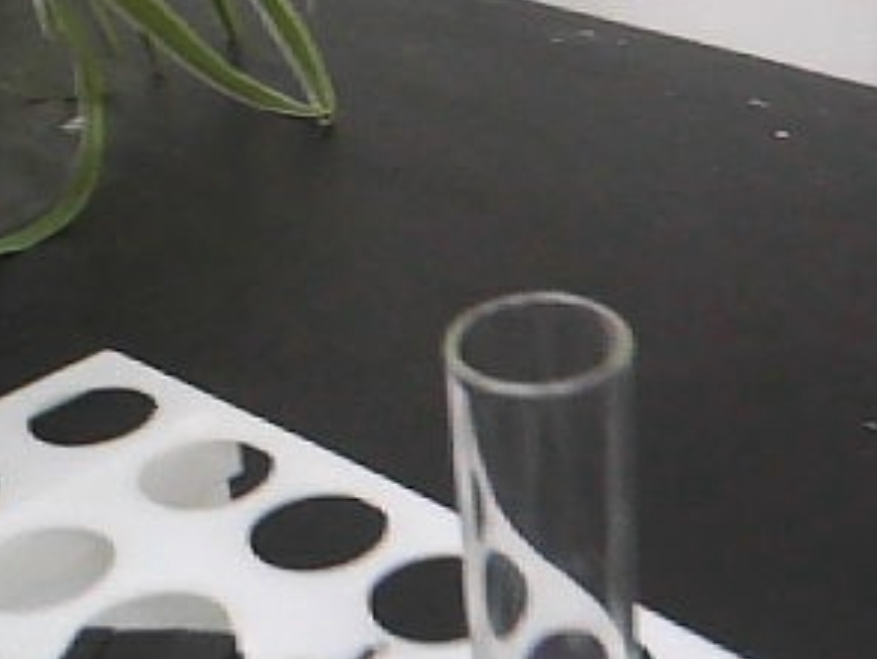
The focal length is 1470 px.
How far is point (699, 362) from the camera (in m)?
0.493
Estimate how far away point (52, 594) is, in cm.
24.8
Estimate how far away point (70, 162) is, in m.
0.622
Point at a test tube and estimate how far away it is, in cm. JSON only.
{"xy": [538, 365], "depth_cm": 15.0}
